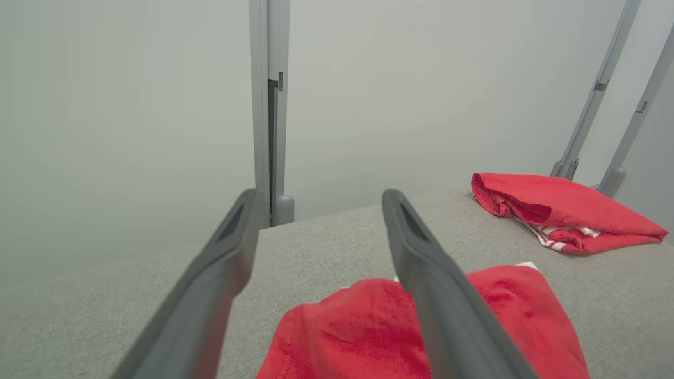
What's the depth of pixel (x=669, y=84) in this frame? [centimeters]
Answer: 88.8
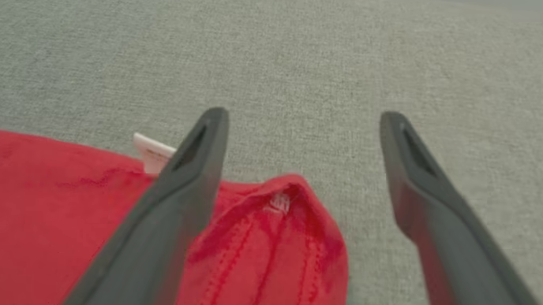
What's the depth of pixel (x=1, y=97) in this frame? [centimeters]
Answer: 19.3
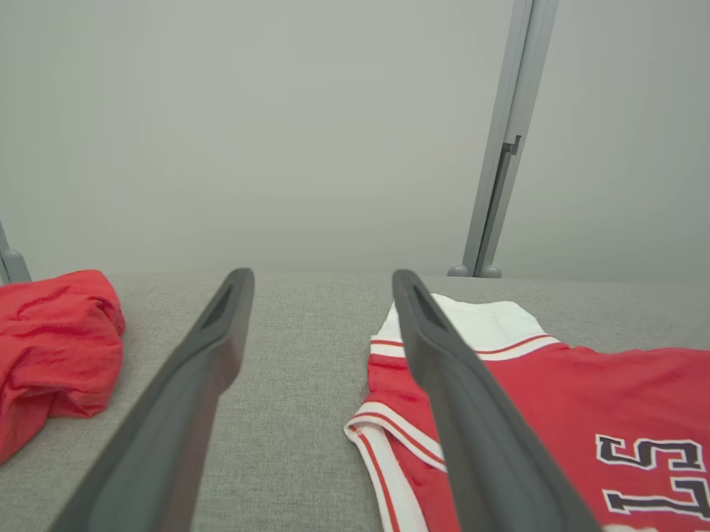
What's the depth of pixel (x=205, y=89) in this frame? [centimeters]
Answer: 60.2
